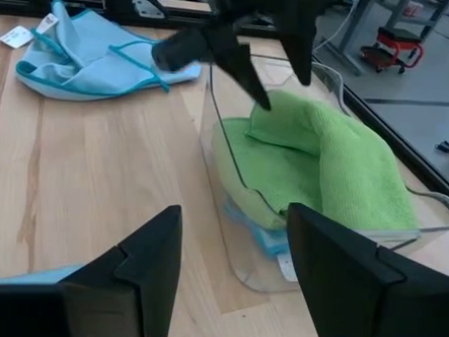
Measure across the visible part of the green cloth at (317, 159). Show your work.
True size ≈ 17.1 cm
Opposite edges: (214, 158), (395, 161)
Apparent size = √((395 - 214)² + (161 - 158)²) = 181 px
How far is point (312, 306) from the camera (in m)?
0.086
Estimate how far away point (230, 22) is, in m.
0.257
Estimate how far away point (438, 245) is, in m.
0.374
